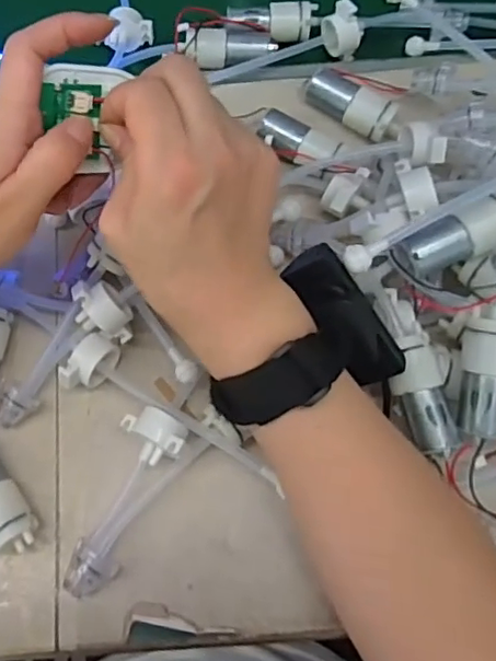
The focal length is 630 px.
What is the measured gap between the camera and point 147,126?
23.0cm

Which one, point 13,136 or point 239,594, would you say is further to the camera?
point 239,594

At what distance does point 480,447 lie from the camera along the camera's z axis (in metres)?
0.340

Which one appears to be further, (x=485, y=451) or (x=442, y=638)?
(x=485, y=451)

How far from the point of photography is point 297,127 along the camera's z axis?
38.9 centimetres

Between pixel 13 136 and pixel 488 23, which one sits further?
pixel 488 23

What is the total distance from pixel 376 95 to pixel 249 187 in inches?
7.34

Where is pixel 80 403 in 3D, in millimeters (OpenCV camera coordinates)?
(-96, 40, 352)

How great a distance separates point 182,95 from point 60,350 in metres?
0.169

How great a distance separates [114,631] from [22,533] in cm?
6.6

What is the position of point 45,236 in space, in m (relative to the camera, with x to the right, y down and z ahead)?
(-0.129, -0.060, 0.380)

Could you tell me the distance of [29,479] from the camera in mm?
340

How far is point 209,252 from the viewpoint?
0.245 meters

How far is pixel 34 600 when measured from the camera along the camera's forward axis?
322 millimetres

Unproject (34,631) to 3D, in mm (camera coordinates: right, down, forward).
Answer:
(-108, 149, 319)

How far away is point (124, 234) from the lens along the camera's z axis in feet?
0.818

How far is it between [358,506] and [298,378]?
69 millimetres

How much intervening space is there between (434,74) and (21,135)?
266mm

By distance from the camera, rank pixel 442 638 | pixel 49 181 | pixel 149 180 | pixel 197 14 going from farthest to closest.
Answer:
pixel 197 14, pixel 442 638, pixel 49 181, pixel 149 180

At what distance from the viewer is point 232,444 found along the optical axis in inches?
13.25

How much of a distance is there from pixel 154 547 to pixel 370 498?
11.7 centimetres

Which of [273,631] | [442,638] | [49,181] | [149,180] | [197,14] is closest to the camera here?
[149,180]

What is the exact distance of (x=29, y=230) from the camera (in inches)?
10.29
